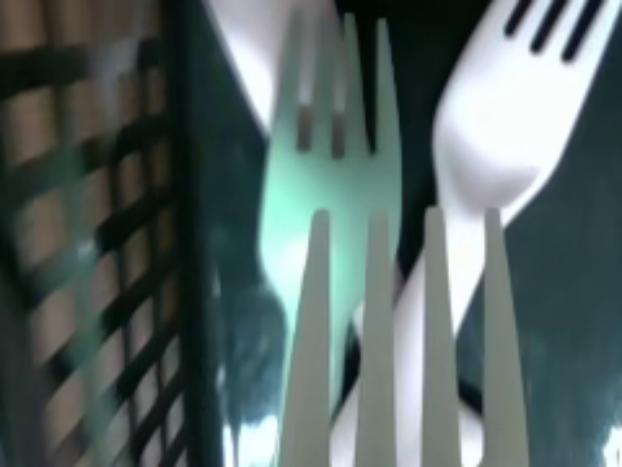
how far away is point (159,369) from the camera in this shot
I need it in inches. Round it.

6 in

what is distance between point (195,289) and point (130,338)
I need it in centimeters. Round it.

3 cm

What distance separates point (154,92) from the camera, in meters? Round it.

0.15 m

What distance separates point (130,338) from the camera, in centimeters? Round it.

14 cm

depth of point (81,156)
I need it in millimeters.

122 mm

